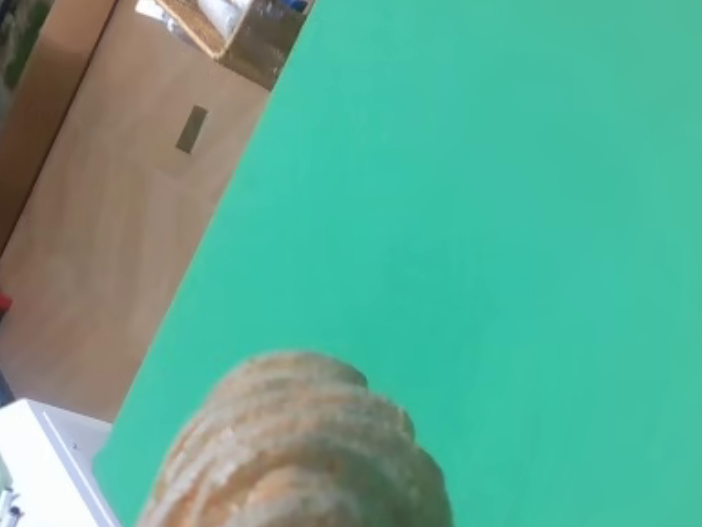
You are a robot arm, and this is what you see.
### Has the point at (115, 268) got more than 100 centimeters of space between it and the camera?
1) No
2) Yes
2

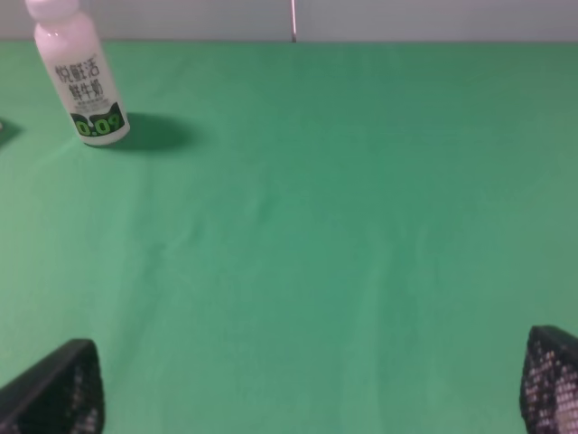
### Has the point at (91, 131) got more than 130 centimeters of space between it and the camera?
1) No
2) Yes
1

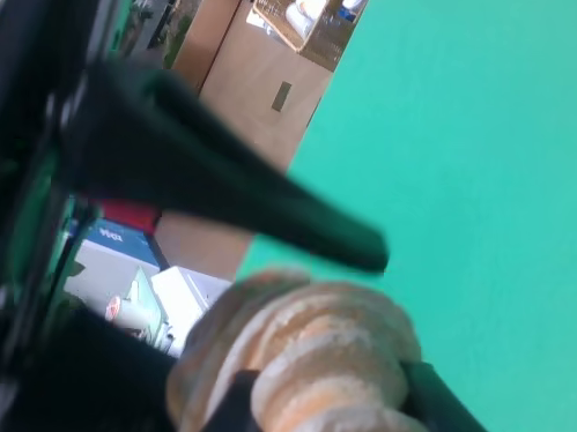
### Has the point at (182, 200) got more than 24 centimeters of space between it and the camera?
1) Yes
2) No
2

